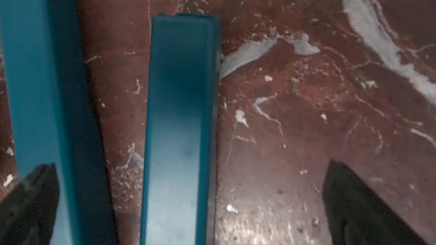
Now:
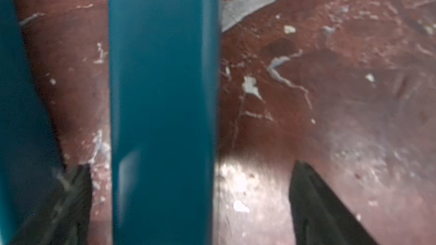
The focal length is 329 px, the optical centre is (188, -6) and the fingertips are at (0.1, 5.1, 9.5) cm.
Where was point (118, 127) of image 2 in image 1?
[149, 145]
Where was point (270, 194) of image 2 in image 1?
[253, 199]
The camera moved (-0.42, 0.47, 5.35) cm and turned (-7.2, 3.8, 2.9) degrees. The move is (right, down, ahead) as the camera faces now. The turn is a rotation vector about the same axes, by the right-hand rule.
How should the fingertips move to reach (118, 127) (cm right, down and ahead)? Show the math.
In image 1: (149, 145)
Lens distortion: small, but non-square pixels can throw off triangulation
Estimated depth ≈ 8.2 cm
Right of the camera ≈ -1.8 cm
Down from the camera ≈ 3.1 cm
From the fingertips = (right, down, depth) - fingertips = (-1.8, 3.1, 8.2) - (0.1, 5.1, 9.5) = (-1.9, -2.0, -1.3) cm
Between the fingers? no
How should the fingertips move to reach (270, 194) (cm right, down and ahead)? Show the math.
In image 1: (253, 199)
Lens distortion: small, but non-square pixels can throw off triangulation
Estimated depth ≈ 11.2 cm
Right of the camera ≈ 2.8 cm
Down from the camera ≈ 6.4 cm
From the fingertips = (right, down, depth) - fingertips = (2.8, 6.4, 11.2) - (0.1, 5.1, 9.5) = (2.7, 1.3, 1.7) cm
Between the fingers? no
